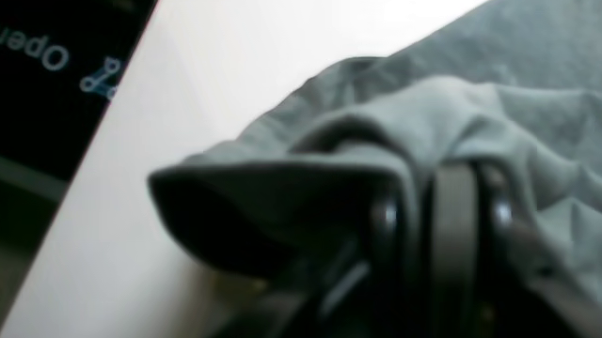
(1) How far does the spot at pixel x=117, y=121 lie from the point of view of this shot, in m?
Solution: The depth is 0.323 m.
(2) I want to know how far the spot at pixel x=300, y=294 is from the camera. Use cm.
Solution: Looks like 8.0 cm.
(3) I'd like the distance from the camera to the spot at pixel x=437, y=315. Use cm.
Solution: Looks like 9.1 cm.
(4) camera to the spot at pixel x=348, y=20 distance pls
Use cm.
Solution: Looks like 30.1 cm.
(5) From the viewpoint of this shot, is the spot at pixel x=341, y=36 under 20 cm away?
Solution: no
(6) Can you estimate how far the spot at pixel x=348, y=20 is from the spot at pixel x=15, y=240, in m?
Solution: Around 1.134 m, point to point.
